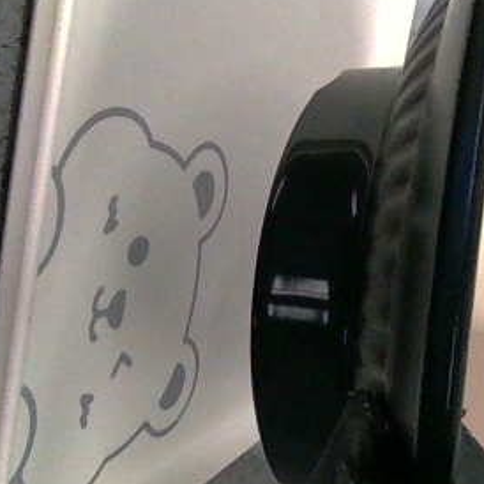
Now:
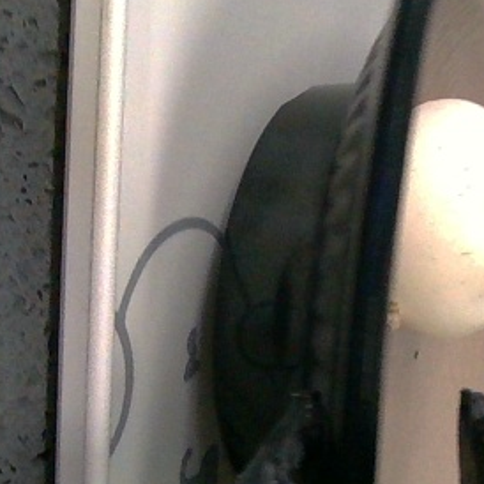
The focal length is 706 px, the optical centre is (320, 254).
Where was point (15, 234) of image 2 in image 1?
out of view
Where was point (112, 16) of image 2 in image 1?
out of view
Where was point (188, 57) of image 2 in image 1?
out of view
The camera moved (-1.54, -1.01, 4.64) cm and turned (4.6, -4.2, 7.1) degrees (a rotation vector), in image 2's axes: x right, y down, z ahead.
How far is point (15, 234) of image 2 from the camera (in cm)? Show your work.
Match in image 1: out of view, so can't triangulate
Depth ≈ 10.6 cm
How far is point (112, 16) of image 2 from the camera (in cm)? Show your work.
Match in image 1: out of view, so can't triangulate
Depth ≈ 10.6 cm
